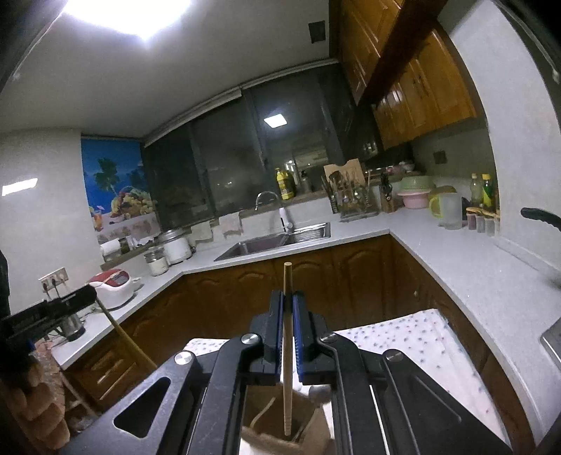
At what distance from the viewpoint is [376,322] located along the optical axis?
128.7 cm

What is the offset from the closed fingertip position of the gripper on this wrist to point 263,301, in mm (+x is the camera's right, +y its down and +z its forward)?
(-146, 372, 1263)

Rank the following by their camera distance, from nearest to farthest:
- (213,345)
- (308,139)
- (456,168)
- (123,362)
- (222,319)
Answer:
1. (213,345)
2. (123,362)
3. (456,168)
4. (222,319)
5. (308,139)

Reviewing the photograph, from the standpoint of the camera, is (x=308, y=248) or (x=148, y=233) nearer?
(x=308, y=248)

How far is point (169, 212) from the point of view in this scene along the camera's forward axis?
2.17 m

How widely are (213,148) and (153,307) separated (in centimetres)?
155.6

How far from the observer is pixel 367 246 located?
1164 millimetres

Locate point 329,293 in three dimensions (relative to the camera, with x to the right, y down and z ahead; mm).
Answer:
(273, 327, 1286)

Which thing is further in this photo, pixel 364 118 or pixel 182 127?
pixel 182 127

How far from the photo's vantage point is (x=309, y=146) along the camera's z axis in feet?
5.73

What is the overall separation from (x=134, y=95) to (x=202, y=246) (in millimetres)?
1575

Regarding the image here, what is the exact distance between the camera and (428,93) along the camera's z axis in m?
0.60

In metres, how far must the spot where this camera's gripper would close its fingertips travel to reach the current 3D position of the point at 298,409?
0.22

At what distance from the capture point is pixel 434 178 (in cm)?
127.7

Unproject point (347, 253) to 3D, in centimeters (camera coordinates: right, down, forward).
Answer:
(35.5, 7.3, 119.8)

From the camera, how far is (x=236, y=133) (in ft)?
6.04

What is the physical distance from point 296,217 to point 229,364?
5.554ft

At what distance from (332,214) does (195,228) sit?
1268 mm

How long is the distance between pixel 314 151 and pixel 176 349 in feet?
6.18

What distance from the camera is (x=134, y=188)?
1.83 m

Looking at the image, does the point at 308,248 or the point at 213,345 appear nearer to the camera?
the point at 213,345

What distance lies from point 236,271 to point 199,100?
1711 millimetres

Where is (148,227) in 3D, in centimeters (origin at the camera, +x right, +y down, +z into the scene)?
(-145.1, -13.6, 196.9)

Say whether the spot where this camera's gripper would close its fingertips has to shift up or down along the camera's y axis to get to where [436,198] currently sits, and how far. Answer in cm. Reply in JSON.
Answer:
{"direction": "up", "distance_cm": 23.0}

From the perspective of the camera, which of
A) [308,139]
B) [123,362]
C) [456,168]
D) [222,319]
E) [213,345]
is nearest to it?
[213,345]

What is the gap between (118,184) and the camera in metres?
1.61

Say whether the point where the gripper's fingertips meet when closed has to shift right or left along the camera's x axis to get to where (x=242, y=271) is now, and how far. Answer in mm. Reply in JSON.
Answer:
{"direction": "left", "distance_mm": 277}
